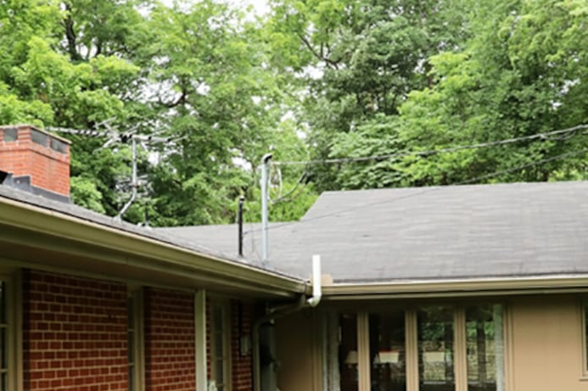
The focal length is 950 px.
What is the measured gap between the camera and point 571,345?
1207cm

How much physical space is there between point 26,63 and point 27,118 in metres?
1.88

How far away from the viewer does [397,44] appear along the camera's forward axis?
3229cm

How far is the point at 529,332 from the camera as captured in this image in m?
12.2

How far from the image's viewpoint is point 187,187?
24923mm

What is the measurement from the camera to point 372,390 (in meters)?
12.6

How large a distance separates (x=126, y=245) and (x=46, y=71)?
17.4 m

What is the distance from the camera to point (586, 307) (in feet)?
39.9

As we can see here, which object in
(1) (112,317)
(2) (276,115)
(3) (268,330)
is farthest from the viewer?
(2) (276,115)

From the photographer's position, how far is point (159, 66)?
26.6 metres

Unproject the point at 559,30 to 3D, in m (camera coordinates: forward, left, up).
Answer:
(24.72, -6.87, 4.25)

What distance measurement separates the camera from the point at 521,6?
27.4m

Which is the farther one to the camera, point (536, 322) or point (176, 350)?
point (536, 322)

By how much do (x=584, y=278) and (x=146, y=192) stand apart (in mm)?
14383

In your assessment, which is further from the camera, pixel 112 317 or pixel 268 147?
pixel 268 147

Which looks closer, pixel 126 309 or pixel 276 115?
pixel 126 309

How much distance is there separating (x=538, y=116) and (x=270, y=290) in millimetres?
19122

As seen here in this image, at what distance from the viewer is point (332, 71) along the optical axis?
108 ft

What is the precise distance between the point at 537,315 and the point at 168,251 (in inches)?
274

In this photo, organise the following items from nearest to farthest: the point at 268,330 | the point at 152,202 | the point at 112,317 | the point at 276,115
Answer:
the point at 112,317 < the point at 268,330 < the point at 152,202 < the point at 276,115

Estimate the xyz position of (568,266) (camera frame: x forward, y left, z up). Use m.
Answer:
(11.97, -3.51, -0.91)

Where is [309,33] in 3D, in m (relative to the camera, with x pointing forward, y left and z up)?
(34.93, -0.57, 5.81)

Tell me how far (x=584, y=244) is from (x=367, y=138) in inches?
696
